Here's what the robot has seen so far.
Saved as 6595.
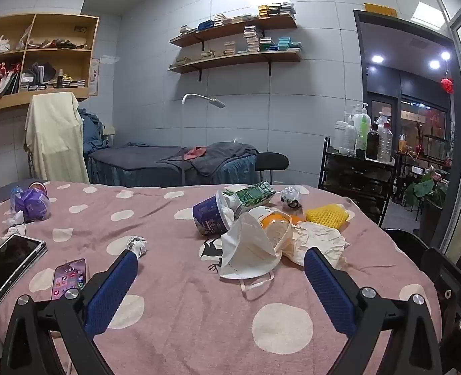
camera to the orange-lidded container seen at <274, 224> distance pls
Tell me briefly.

Looks like 30.7 cm.

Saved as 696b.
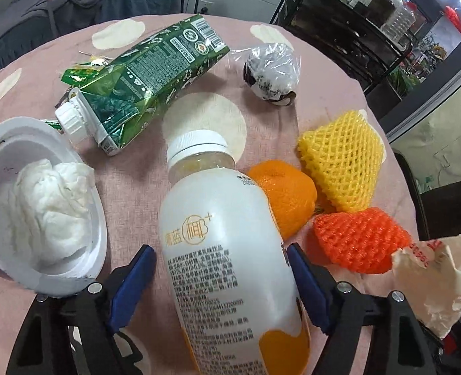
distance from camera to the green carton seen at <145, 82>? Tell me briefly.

Maybe 9.8 cm.

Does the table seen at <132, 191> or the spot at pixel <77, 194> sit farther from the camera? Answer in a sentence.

The table seen at <132, 191> is the more distant one.

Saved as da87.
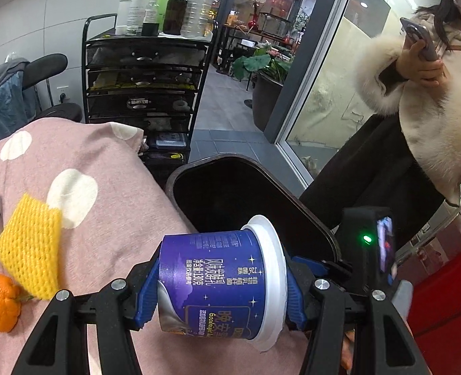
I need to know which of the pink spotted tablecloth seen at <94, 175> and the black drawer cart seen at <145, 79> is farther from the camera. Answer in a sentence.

The black drawer cart is the farther one.

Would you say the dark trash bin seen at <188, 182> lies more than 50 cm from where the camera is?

No.

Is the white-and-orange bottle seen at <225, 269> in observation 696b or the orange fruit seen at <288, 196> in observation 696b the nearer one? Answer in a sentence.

The closer one is the white-and-orange bottle.

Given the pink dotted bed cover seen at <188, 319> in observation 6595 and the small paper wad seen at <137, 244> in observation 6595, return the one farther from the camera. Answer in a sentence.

My answer is the small paper wad.

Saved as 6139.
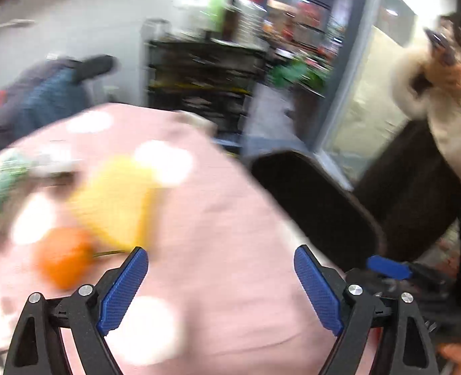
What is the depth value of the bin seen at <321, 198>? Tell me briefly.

Around 42.5 cm.

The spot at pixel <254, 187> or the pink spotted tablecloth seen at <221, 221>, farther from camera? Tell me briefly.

Looks like the spot at pixel <254, 187>.

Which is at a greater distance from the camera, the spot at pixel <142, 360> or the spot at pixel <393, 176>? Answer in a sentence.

The spot at pixel <393, 176> is the more distant one.

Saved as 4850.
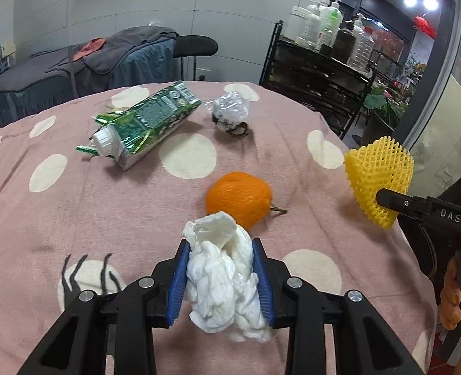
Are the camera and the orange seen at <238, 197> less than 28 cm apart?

Yes.

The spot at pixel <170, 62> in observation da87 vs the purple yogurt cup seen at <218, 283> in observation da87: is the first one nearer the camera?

No.

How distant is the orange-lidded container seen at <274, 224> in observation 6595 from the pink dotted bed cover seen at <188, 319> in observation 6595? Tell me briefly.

Estimated: 18.6 cm.

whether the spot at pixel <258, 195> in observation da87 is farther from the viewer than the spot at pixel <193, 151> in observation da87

No.

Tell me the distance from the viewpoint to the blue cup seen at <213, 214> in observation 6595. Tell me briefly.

37.2 cm.

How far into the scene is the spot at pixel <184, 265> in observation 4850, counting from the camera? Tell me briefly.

About 9.3 cm.

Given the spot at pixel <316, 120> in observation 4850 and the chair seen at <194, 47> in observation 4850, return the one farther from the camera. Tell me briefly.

The chair seen at <194, 47> in observation 4850.

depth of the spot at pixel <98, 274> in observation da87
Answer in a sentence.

The camera is 14.1 cm from the spot at pixel <98, 274> in observation da87.

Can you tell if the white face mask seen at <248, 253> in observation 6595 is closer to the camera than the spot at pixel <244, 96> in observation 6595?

Yes.

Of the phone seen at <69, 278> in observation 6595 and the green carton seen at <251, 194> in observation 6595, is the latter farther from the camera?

Yes.

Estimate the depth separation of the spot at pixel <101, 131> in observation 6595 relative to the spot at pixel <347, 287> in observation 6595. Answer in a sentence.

Depth difference is 222.9 cm.

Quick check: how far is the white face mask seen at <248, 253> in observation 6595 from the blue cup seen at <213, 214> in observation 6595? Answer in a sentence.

I get 11.7 cm.

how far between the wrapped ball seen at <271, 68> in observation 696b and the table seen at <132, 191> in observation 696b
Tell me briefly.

13.3 cm or so.

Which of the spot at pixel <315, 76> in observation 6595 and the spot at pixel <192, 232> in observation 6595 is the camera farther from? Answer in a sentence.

My answer is the spot at pixel <315, 76> in observation 6595.

